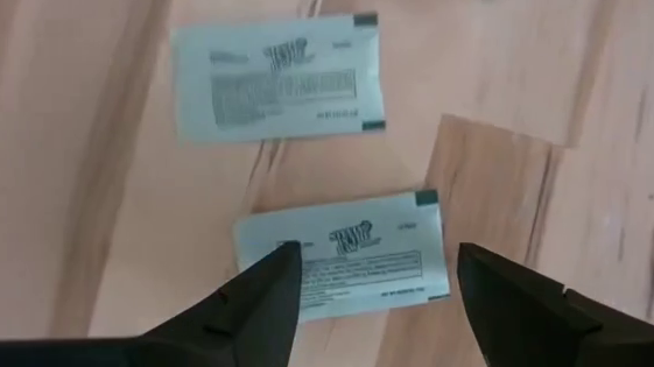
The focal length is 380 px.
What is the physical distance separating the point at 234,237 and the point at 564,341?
82 mm

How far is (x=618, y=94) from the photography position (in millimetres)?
107

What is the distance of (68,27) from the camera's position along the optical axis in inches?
4.36

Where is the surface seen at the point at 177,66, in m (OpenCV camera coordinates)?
(-0.042, -0.033, 0.110)

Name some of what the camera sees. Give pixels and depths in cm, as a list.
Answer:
- pale green packet [342,255]: 10.7 cm

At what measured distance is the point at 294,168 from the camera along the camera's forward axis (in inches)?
4.26

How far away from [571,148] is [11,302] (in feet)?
0.543

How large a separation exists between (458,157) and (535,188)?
0.080ft

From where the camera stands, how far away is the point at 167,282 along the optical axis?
0.108m

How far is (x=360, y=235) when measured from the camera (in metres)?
0.108

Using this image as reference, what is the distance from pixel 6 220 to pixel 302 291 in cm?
8.5

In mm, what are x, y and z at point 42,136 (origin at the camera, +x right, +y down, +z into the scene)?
(-79, -13, 110)

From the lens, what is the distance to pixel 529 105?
107mm

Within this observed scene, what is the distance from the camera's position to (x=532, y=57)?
0.354ft

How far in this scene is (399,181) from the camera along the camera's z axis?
4.23 inches
